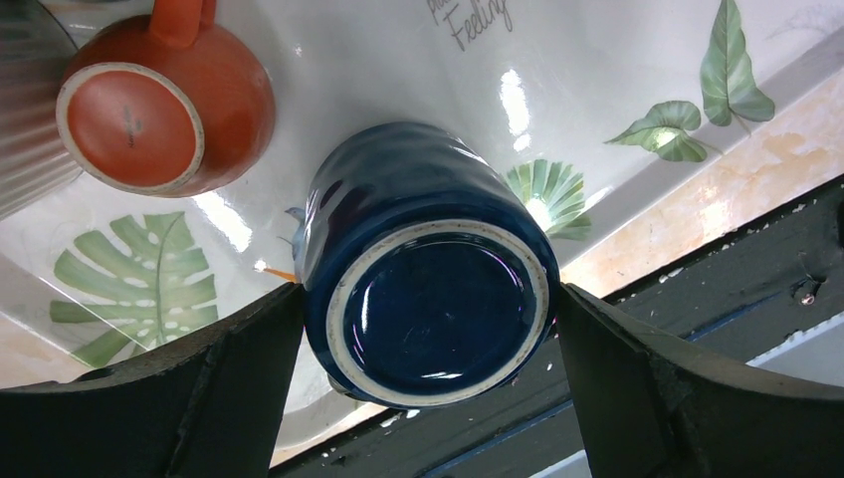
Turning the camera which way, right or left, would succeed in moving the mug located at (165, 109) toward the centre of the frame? left
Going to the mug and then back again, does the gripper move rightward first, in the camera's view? no
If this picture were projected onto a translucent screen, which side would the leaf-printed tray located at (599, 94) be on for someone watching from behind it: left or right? left
